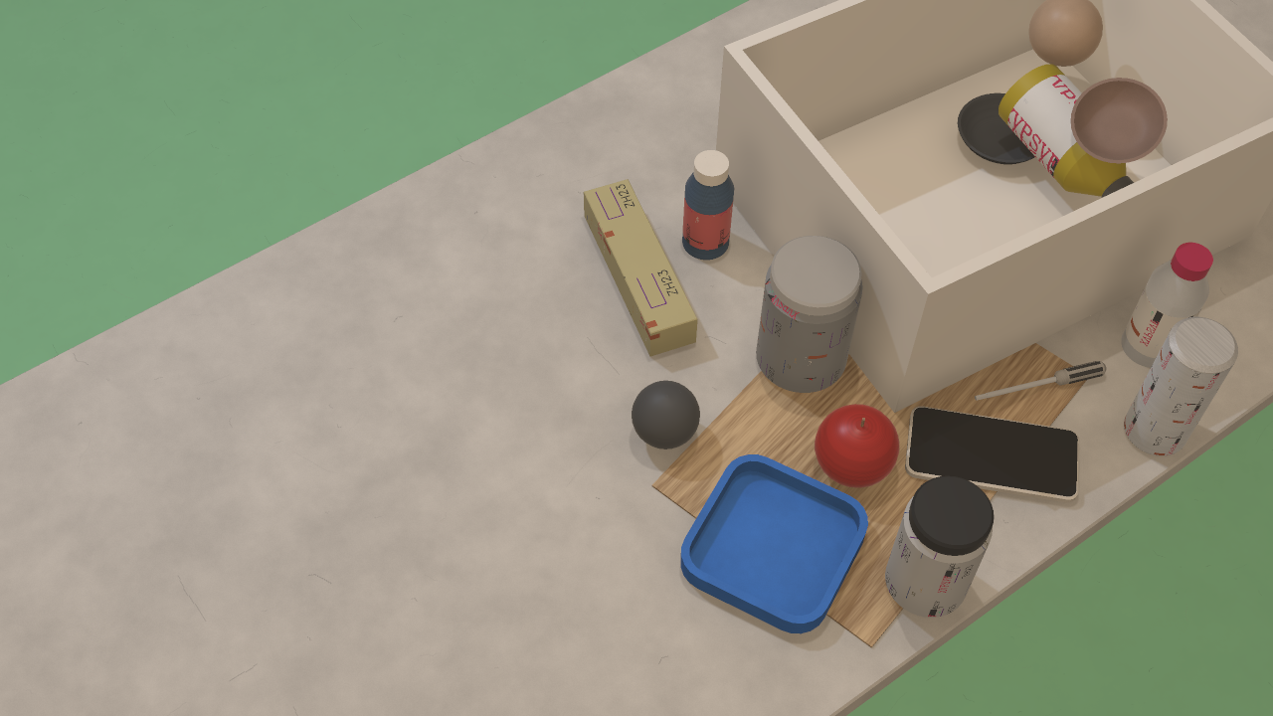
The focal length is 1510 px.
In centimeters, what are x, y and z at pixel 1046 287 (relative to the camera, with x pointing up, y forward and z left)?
(5.8, 124.6, -33.9)

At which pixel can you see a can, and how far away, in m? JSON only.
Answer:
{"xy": [1181, 385], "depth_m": 1.177}

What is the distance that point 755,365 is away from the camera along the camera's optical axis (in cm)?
131.1

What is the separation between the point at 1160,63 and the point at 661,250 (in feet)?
1.630

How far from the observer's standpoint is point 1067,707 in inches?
72.80

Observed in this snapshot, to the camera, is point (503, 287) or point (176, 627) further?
point (503, 287)

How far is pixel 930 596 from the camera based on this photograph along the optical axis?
1.141 meters

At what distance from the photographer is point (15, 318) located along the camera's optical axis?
216.1 cm

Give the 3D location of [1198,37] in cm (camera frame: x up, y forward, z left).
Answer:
(28.3, 133.3, -49.7)

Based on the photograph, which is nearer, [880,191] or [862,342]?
[862,342]

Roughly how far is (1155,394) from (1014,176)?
0.304 metres

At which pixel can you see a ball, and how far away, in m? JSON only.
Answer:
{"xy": [665, 415], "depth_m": 1.217}

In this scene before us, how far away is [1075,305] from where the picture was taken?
4.286 ft

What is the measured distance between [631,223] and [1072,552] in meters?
0.921

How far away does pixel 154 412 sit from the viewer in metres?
1.279

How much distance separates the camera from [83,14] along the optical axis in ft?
8.229

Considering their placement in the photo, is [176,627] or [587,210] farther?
[587,210]

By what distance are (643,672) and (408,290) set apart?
0.418 m

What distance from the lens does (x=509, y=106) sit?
7.873 ft
